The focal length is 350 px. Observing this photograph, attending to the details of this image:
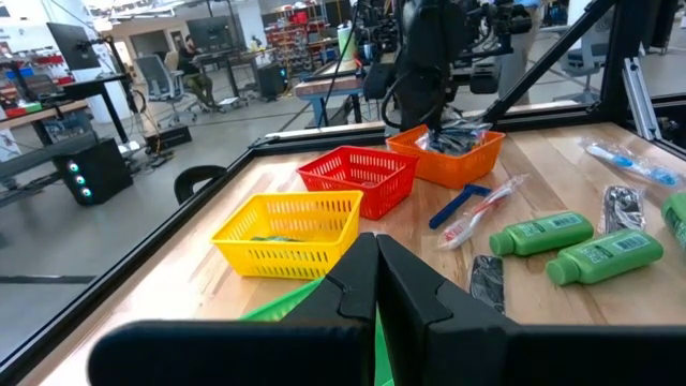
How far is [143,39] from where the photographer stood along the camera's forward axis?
3.776 m

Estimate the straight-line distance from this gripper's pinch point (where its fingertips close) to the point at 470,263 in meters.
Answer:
0.279

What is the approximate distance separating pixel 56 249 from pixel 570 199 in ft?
9.326

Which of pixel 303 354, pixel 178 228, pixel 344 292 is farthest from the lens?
pixel 178 228

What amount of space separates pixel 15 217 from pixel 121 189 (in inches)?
32.21

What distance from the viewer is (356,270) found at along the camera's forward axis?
7.8cm

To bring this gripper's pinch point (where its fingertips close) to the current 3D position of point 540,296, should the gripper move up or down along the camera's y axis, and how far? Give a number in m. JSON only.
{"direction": "down", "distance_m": 0.069}

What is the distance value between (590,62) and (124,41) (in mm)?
4428

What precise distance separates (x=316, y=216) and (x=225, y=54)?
423.5 cm

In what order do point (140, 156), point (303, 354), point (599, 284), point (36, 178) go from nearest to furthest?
point (303, 354) → point (599, 284) → point (36, 178) → point (140, 156)

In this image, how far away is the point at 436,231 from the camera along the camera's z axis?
416mm

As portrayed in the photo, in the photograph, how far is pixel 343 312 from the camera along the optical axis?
6.0 cm

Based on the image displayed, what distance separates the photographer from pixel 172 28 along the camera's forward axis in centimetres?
391.6

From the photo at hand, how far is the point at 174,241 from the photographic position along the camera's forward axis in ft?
1.642

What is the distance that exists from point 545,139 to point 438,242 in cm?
36.5

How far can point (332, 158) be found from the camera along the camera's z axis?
566 millimetres

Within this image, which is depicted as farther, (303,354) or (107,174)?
(107,174)

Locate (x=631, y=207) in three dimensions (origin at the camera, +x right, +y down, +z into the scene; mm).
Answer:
(323, 13, 388)

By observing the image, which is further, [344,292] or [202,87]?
[202,87]

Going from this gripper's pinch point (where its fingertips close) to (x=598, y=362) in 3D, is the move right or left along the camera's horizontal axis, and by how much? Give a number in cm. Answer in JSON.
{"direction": "right", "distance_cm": 1.6}

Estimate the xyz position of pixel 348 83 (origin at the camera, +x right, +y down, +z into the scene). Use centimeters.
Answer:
(1.7, -53.3, 164.1)

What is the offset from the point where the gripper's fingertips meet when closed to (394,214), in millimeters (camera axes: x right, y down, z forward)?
(56, 6, 357)

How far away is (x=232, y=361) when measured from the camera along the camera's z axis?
0.115 ft

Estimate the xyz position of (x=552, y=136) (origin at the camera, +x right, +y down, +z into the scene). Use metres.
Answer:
(0.371, -0.106, 0.618)

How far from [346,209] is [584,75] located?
3.295 m

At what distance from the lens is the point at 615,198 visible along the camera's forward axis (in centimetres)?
40.7

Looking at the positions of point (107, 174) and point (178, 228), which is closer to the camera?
point (178, 228)
